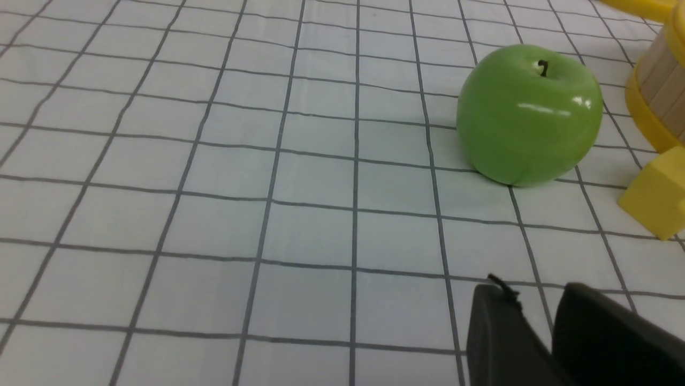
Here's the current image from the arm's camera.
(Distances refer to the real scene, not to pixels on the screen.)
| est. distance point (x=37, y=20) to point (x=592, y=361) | 43.6 cm |
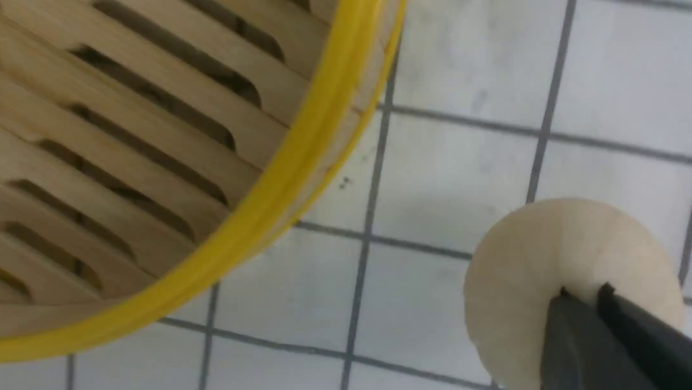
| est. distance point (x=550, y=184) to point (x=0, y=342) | 15.4 cm |
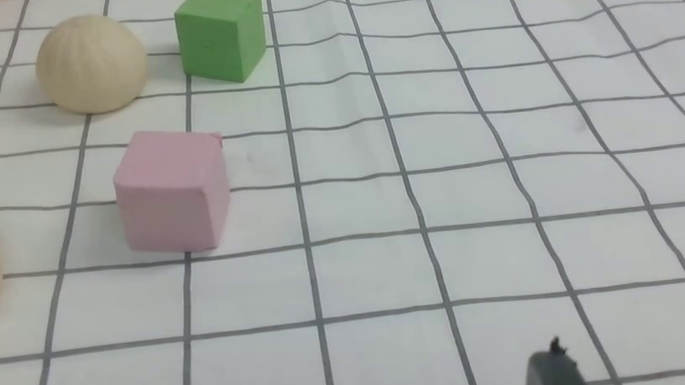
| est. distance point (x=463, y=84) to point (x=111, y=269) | 19.8 cm |
